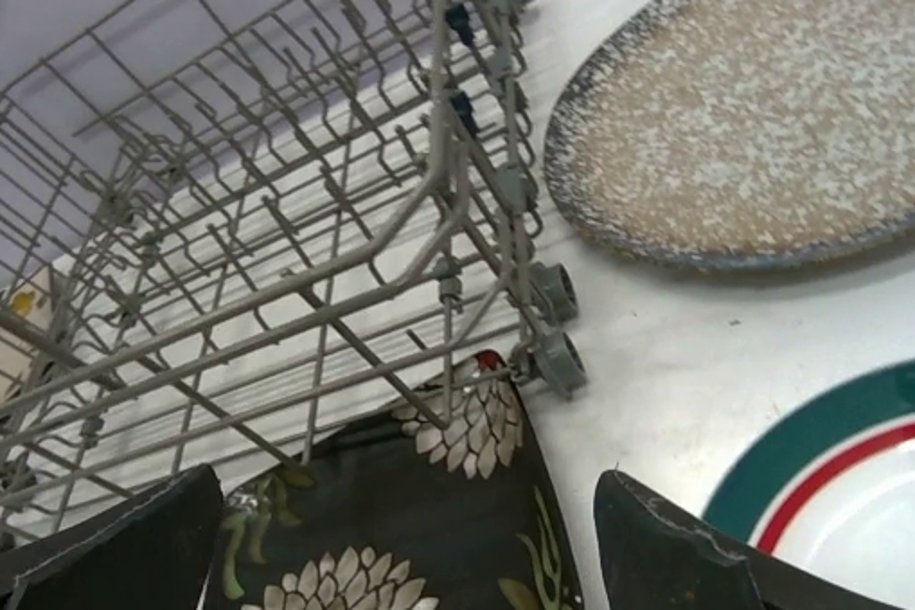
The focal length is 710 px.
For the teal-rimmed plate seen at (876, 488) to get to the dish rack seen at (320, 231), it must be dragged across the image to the left.
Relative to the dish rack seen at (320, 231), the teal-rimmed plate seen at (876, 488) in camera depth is closer.
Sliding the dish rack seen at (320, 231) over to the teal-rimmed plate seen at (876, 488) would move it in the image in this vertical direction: down.
